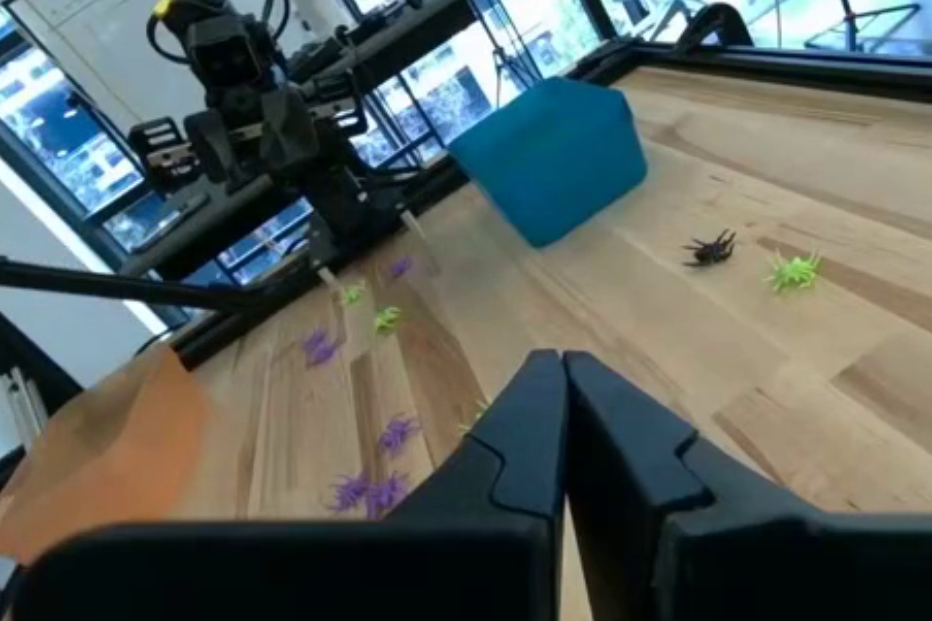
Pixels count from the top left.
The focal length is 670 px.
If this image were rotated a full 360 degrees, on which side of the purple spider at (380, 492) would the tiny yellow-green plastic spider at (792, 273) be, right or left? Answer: right
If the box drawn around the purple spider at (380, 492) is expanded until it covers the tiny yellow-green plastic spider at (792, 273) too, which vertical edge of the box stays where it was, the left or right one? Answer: left
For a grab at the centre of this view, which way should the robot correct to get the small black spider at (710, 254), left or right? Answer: right
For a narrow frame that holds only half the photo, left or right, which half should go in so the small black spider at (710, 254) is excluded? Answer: left
